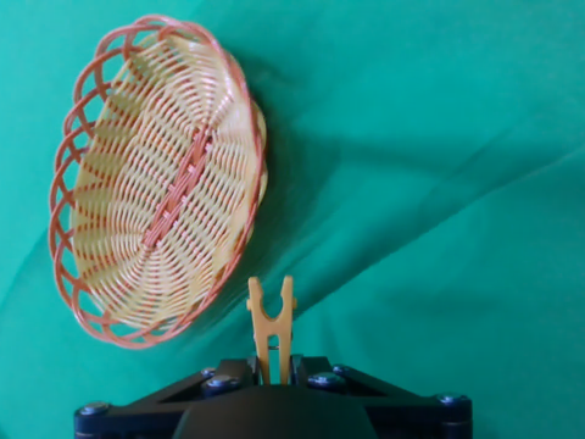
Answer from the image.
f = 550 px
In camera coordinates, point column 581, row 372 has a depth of 25.1 centimeters.
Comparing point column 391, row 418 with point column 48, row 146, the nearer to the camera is point column 391, row 418.
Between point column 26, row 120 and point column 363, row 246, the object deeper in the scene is point column 26, row 120.
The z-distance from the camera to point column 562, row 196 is 23.9 centimeters.
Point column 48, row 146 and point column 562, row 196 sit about 35.1 centimeters from each other.
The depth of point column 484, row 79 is 24.4 centimeters.
